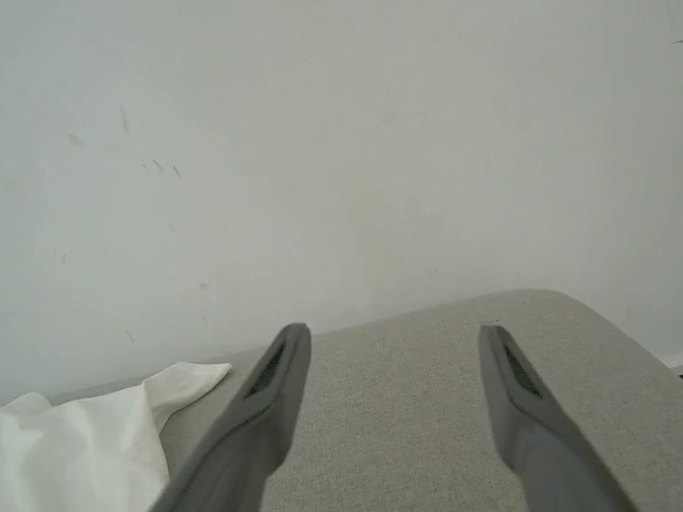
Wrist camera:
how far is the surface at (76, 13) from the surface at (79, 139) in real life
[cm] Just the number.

12.8

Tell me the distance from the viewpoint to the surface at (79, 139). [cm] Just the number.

54.1

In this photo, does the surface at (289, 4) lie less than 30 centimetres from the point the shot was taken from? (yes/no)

No.

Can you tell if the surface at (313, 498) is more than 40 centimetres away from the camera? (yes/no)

No.

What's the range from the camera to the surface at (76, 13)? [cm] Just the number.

49.2

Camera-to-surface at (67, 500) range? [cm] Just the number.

33.2

